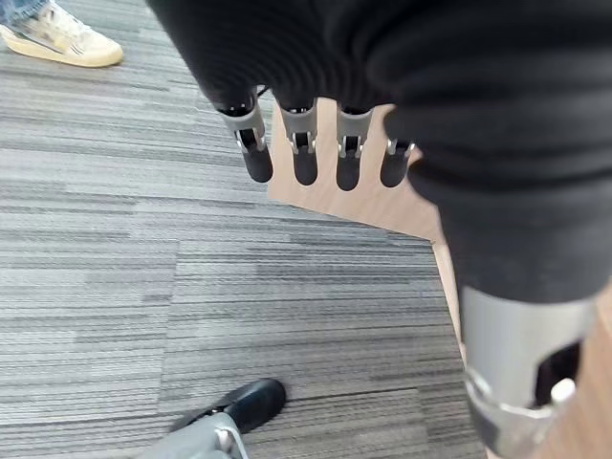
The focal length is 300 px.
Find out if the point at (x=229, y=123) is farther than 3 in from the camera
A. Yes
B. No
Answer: A.
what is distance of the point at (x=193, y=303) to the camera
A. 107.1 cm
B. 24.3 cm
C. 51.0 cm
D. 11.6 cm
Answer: C.
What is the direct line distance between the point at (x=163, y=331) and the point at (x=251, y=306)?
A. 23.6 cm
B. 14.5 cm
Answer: B.
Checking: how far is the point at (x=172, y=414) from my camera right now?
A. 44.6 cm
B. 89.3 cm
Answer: A.
